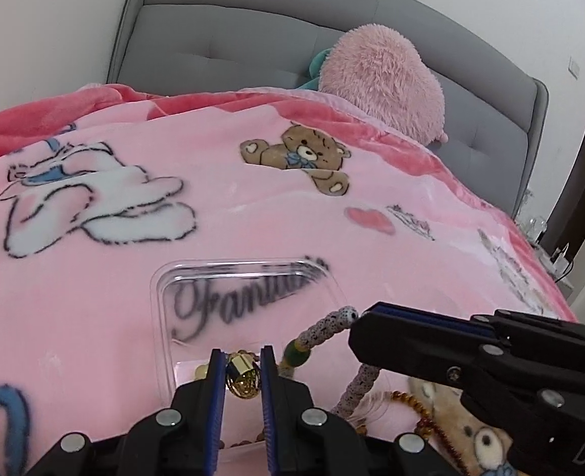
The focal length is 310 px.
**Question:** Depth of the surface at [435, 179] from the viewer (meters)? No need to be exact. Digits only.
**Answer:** 0.65

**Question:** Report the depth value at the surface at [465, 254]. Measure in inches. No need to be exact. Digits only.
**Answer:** 19

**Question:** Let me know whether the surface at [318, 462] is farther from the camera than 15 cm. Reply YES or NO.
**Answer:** NO

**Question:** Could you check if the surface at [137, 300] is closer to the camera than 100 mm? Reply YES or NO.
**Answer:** NO

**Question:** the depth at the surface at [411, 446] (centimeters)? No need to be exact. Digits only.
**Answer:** 6

